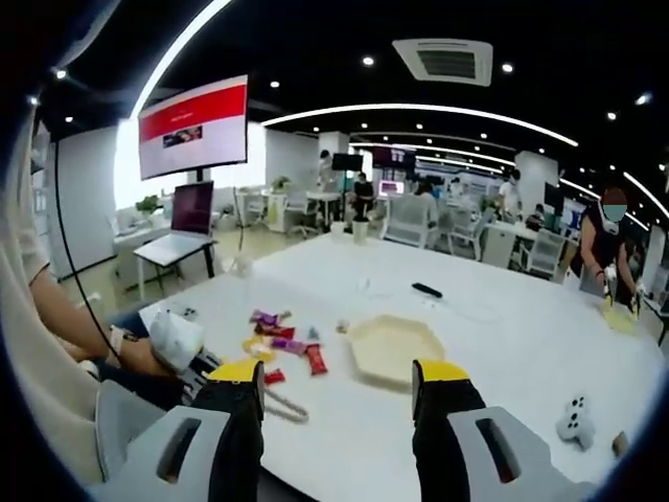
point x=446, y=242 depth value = 236.4 cm.
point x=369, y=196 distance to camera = 447.8 cm.
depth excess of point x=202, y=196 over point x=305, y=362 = 35.7 cm.
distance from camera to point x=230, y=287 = 67.9 cm.
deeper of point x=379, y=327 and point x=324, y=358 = Point x=379, y=327.
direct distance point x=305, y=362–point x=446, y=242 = 239.5 cm.
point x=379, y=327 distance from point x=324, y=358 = 16.2 cm.
